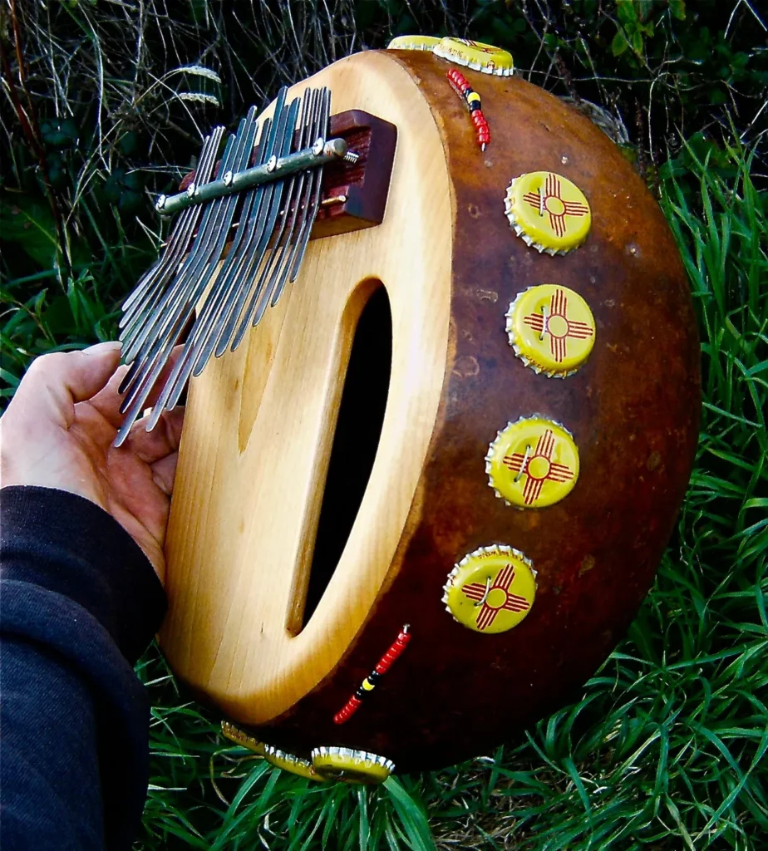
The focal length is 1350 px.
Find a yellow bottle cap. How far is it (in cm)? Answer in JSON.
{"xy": [490, 589], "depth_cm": 40.1}
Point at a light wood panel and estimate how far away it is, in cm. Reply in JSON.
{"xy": [293, 435], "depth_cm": 45.2}
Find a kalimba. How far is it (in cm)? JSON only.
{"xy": [410, 410], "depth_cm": 39.9}
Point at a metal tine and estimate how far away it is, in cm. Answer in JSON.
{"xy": [164, 354], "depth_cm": 47.1}
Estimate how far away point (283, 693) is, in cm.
42.8
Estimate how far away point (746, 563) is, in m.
0.539
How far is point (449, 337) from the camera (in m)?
0.397
